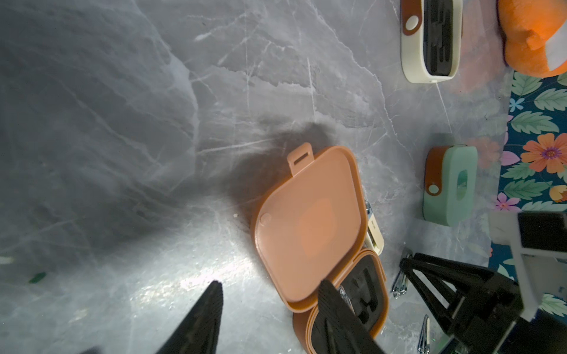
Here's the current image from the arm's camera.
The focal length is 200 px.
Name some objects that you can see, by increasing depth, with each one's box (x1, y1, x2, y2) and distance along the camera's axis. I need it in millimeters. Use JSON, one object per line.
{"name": "orange plastic case", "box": [251, 143, 388, 353], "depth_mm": 155}
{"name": "green plastic case", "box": [423, 145, 478, 226], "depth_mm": 267}

